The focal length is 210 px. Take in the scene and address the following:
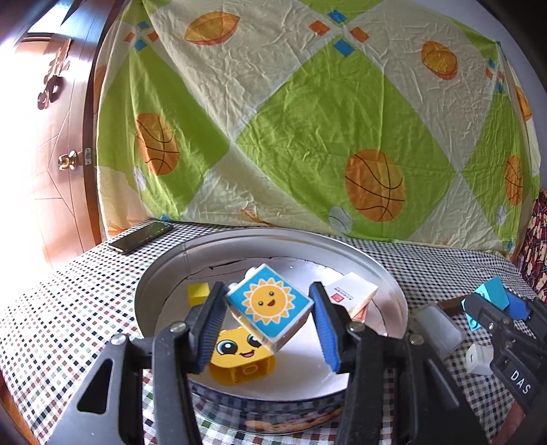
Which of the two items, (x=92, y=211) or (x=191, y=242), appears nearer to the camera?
(x=191, y=242)

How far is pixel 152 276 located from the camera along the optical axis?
203 millimetres

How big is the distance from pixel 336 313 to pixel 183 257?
22.6 cm

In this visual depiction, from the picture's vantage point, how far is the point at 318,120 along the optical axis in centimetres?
36.4

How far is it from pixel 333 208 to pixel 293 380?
37.3cm

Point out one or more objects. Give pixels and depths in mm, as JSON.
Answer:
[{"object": "sun block", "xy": [270, 310], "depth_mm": 102}, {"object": "round tin", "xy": [164, 284], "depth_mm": 230}]

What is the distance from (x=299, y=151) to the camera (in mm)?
398

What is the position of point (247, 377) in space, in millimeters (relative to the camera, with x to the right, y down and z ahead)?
(-17, 120, 145)

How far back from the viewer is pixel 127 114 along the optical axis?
0.400m

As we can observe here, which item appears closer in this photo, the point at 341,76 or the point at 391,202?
the point at 341,76

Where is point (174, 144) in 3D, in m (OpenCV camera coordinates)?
(-0.220, -0.212, 0.427)

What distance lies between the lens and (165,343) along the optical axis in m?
0.064

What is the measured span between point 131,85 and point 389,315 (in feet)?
2.346

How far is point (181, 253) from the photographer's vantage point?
25.8 centimetres

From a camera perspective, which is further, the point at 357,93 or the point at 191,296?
the point at 357,93

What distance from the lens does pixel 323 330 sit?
88 mm

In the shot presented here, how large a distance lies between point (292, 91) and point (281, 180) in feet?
0.641

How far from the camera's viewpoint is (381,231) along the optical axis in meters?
0.448
